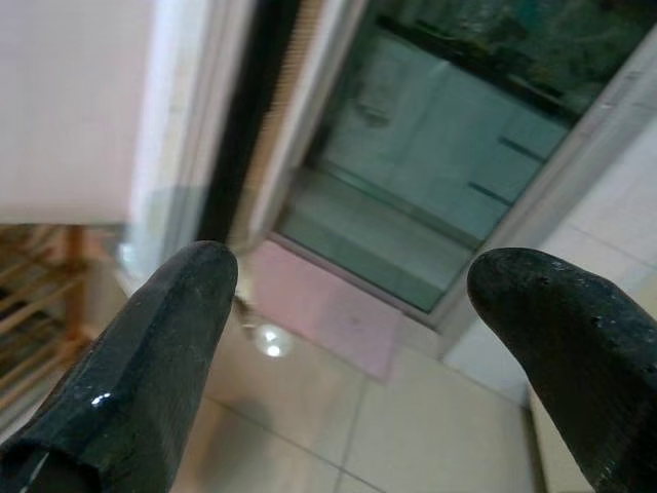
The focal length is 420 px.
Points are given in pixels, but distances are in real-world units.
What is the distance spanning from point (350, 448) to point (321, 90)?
2.841 feet

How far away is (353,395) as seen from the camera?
1020 mm

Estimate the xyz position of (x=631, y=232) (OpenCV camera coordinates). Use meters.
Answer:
(0.663, -0.019, 0.910)

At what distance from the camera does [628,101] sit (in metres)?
0.908

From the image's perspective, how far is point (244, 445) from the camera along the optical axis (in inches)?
33.17

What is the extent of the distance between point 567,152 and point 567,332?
45.05 inches

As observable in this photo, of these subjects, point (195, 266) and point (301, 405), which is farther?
point (301, 405)

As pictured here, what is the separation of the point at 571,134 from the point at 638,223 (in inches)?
10.78

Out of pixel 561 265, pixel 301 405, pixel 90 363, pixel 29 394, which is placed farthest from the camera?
pixel 301 405

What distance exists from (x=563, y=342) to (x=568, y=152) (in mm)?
1143

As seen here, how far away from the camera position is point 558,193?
1.020 metres

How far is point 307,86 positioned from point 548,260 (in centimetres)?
98.9

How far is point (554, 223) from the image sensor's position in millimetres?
981

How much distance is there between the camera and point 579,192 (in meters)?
0.937

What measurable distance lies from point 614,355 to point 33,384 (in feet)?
3.080

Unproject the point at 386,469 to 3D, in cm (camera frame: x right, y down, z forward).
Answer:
(12.6, 50.1, 91.1)

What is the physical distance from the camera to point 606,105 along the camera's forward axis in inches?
37.88

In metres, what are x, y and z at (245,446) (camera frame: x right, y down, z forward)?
(-0.168, 0.415, 0.842)

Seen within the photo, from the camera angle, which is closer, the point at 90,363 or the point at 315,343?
the point at 90,363

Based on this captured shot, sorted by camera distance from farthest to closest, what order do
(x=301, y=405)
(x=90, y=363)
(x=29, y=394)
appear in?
1. (x=301, y=405)
2. (x=29, y=394)
3. (x=90, y=363)

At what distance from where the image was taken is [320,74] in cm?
101.3

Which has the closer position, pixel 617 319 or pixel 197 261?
pixel 617 319

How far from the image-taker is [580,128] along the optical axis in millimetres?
1014
